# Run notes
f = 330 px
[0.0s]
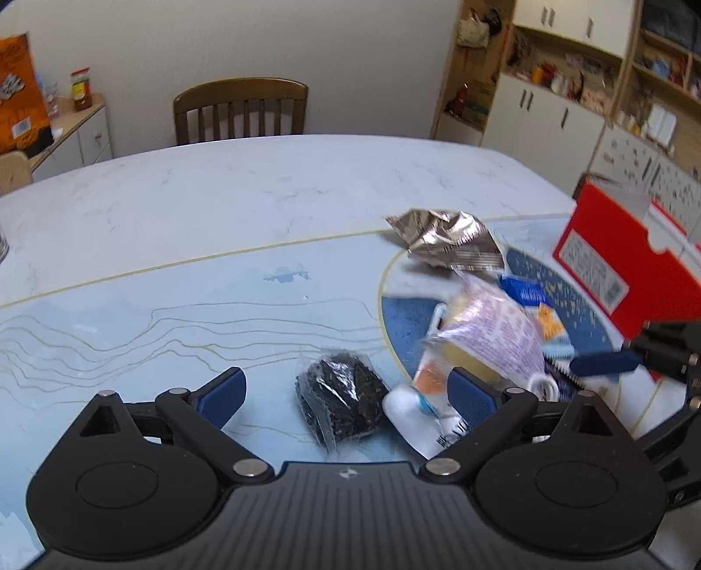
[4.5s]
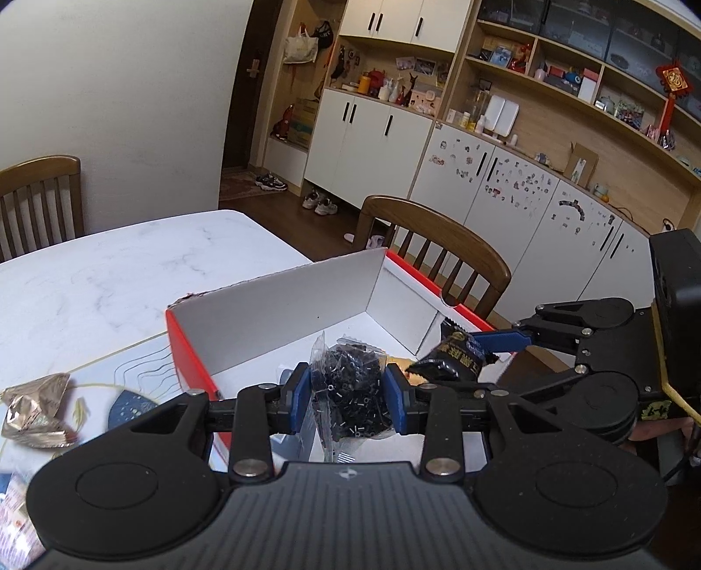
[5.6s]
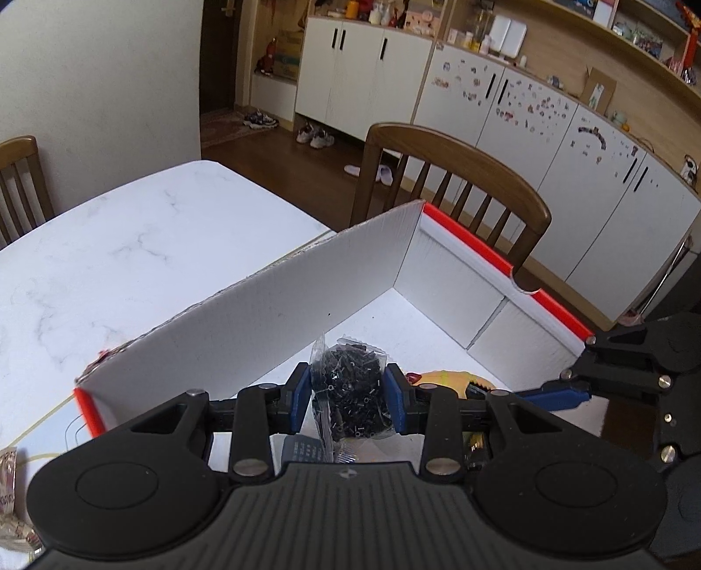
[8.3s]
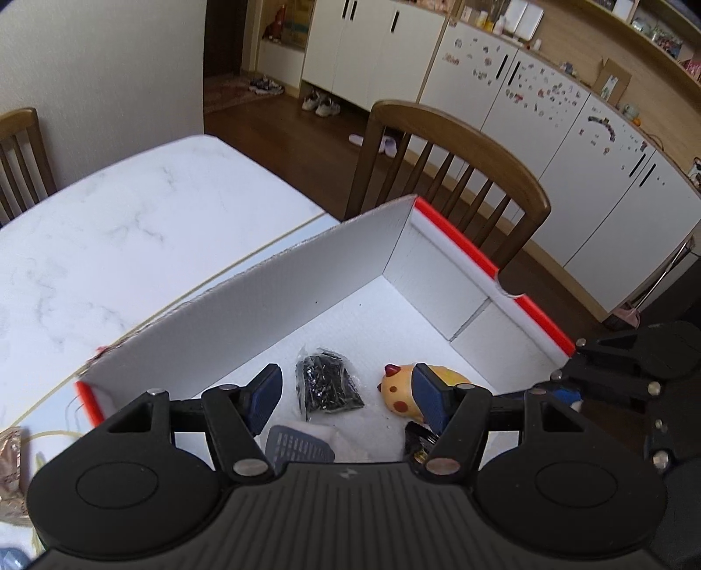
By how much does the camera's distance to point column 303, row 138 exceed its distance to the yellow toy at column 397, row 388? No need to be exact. roughly 66 inches
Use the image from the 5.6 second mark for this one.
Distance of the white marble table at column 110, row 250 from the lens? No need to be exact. roughly 12 inches
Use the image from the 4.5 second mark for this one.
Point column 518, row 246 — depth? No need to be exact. roughly 65 inches
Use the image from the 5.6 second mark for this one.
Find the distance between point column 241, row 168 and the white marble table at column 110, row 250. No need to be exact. roughly 72 inches
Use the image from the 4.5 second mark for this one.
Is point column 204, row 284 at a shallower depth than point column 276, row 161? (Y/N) Y
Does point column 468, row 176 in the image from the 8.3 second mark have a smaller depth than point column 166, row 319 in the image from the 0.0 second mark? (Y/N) N
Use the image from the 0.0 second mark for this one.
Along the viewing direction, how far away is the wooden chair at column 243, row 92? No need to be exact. roughly 34 inches
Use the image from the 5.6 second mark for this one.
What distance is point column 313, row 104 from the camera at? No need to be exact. roughly 83 inches
